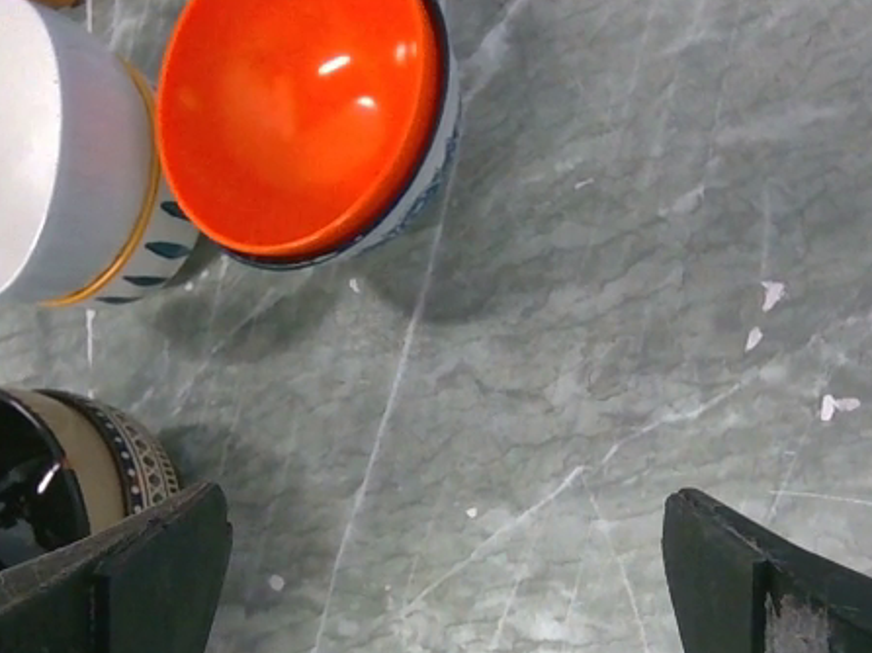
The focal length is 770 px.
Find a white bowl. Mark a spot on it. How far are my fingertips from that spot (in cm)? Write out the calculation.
Where the fingertips would meet: at (458, 494), depth ≈ 14.9 cm
White bowl: at (40, 143), depth ≈ 28.0 cm
Ahead = object depth - fingertip depth = 28.0 - 14.9 = 13.1 cm
Right of the fingertips ≈ -15.7 cm
Down from the fingertips ≈ -11.4 cm
Total distance = √(ahead² + right² + down²) = √(13.1² + (-15.7)² + (-11.4)²) = 23.4 cm
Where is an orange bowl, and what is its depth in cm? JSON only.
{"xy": [300, 75], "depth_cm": 28.4}
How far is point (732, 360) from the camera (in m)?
0.26
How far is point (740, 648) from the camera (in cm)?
11.1
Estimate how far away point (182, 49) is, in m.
0.28
